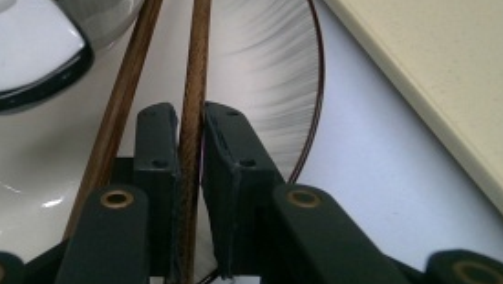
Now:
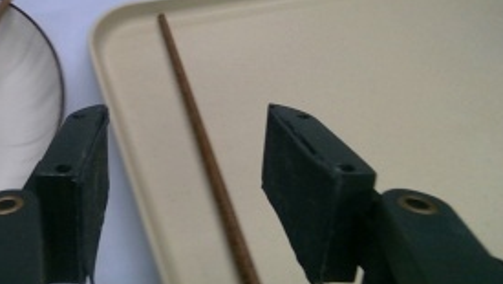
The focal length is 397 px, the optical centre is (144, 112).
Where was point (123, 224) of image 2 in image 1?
[389, 127]
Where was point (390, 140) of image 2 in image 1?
out of view
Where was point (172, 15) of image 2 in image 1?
out of view
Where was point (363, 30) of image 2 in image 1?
out of view
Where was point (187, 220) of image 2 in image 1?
[472, 111]
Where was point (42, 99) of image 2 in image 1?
out of view
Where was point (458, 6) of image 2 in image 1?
out of view
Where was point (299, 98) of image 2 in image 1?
out of view
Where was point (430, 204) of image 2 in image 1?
on the gripper
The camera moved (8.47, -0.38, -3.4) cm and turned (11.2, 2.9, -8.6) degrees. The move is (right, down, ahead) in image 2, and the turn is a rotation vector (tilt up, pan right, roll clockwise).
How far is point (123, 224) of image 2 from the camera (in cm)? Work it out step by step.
Match in image 1: (389, 127)
Lens distortion: small
Without the rotation = (389, 127) rotated by (-11.2, -2.9, 8.6) degrees = (359, 240)
Shift in x = 359 - 123 = 236 px
Pixels from centre = 359 - 144 = 215 px
Depth = (focal length × move right - pixels from centre × move ahead) / shift = (397 × 8.47 - 215 × (-3.4)) / 236 = (3362.59 - (-731)) / 236 = 4093.59 / 236 = 17.3 cm
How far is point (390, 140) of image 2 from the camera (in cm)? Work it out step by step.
Match in image 1: out of view, so can't triangulate
Depth by eye ≈ 20.4 cm
